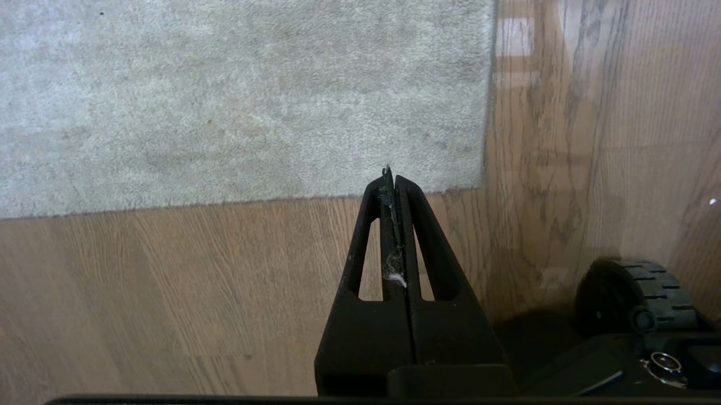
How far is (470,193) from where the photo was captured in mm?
487

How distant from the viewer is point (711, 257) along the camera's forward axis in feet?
1.685

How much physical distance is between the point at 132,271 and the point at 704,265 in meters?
0.857

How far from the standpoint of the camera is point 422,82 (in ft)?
1.365

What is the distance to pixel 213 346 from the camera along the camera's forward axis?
624mm

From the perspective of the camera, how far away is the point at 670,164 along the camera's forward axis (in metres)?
0.460

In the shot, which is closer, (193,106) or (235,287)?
(193,106)

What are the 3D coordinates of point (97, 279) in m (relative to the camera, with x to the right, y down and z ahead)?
(-0.420, 0.109, 0.581)

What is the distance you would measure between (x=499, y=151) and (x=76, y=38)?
0.522m

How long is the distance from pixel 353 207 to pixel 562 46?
1.035ft

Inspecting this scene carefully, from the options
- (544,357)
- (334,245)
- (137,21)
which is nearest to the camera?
(137,21)

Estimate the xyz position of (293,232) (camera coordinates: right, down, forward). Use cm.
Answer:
(-9.4, 2.9, 51.8)

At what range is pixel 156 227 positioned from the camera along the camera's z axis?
526mm

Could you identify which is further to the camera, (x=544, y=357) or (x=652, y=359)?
(x=544, y=357)

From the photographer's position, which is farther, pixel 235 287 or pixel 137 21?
pixel 235 287

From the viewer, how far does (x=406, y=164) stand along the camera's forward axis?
0.455 metres

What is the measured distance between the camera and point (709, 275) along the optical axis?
0.526m

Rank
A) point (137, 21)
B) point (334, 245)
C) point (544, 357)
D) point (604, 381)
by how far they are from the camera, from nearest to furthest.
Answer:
point (604, 381), point (137, 21), point (544, 357), point (334, 245)

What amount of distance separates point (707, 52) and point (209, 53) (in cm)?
56.6

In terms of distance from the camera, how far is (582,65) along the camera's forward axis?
41.5 centimetres

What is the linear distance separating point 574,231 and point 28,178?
764mm

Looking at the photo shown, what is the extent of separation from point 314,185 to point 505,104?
0.851 feet

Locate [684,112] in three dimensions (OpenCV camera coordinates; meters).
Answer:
(0.394, -0.121, 0.432)
